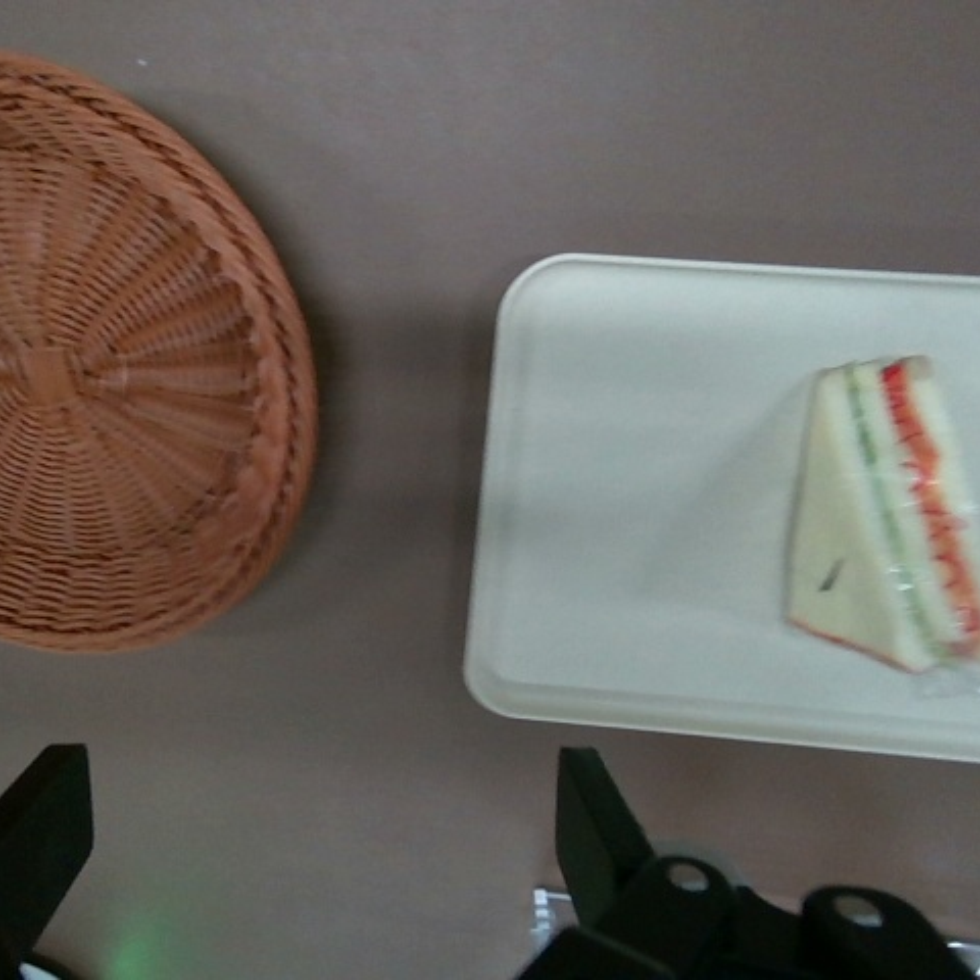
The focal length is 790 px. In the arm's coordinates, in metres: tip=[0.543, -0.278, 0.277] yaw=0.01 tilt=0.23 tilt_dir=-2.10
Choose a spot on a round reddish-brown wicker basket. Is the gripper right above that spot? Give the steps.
Round reddish-brown wicker basket: at (23, 331)
Spot straight below the gripper: (424, 416)
Gap right in the picture ≈ -0.209 m
Gap up in the picture ≈ 0.045 m
Picture right, in the arm's axes = (cos(yaw), sin(yaw)) = (cos(0.01), sin(0.01)) = (1.000, 0.010)
Picture up, in the arm's axes = (-sin(yaw), cos(yaw)) = (-0.010, 1.000)
Move = gap right × picture right + gap up × picture up = -0.209 × (1.000, 0.010) + 0.045 × (-0.010, 1.000) = (-0.209, 0.043) m
New position = tip + move = (0.543, -0.278) + (-0.209, 0.043) = (0.334, -0.235) m
Length of the move = √((-0.209)² + 0.043²) = 0.213 m
Lined up (within 0.02 m)? 0.213 ≥ 0.02, so no
